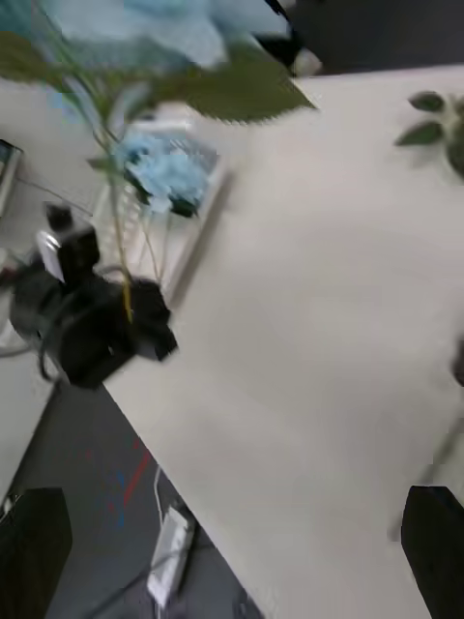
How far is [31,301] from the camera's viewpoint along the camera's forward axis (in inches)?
14.24

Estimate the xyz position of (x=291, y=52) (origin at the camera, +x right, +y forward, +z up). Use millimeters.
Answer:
(296, 1733, 1190)

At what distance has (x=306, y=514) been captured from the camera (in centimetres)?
46.8

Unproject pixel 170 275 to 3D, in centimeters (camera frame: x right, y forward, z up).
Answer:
(-10.8, 72.9, 6.8)

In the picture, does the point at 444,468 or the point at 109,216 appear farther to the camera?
the point at 109,216

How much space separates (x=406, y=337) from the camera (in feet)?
1.436

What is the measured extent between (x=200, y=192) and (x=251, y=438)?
43.2cm

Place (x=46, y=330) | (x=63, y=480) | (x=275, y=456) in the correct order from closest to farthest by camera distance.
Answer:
(x=46, y=330) < (x=275, y=456) < (x=63, y=480)

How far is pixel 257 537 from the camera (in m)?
0.508

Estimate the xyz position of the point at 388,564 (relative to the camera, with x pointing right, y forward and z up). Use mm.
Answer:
(169, 394, -266)

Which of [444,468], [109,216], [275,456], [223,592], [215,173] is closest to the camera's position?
[444,468]

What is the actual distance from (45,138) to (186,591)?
225.8 centimetres

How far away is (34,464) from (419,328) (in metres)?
2.944

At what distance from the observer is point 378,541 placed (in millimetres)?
405

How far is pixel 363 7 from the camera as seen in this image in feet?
5.137

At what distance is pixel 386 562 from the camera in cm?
39.5

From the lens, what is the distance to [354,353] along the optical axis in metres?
0.477

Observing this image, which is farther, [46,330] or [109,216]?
[109,216]

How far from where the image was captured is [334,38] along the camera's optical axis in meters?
1.643

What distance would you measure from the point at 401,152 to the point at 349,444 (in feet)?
1.254

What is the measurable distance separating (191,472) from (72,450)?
2.046 metres

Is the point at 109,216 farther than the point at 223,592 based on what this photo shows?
No

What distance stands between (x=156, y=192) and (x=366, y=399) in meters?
0.458
